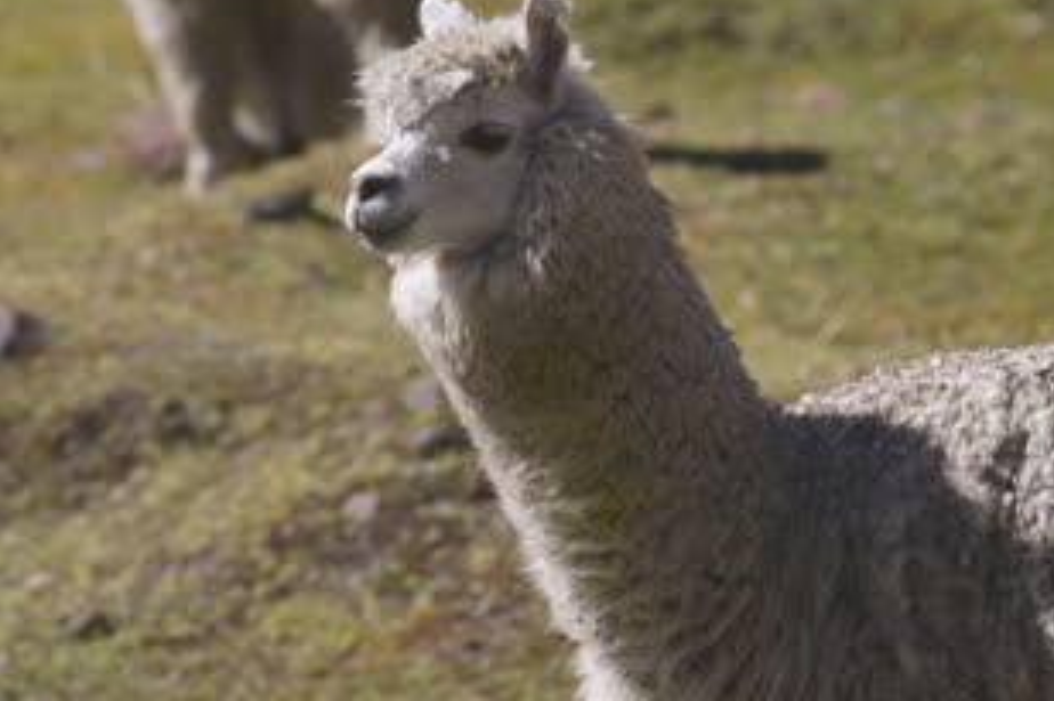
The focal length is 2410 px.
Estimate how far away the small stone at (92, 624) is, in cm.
1152.3
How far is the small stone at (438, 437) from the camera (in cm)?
1216.4
